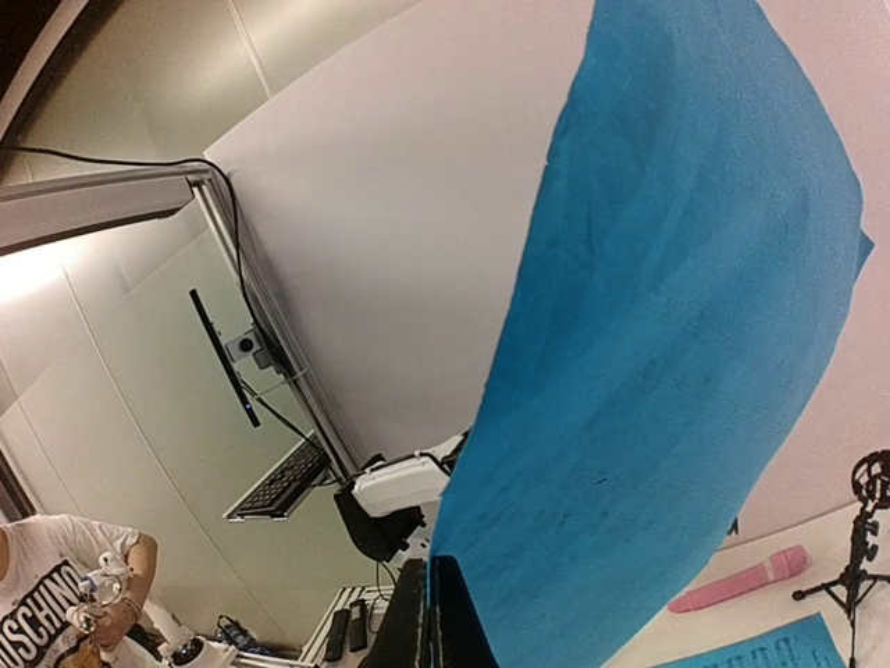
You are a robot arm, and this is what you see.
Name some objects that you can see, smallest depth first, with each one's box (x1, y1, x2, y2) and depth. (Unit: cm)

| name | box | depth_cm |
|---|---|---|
| pink microphone | [668, 544, 811, 614] | 52.7 |
| black monitor | [189, 289, 260, 427] | 60.1 |
| black keyboard | [228, 434, 330, 519] | 79.3 |

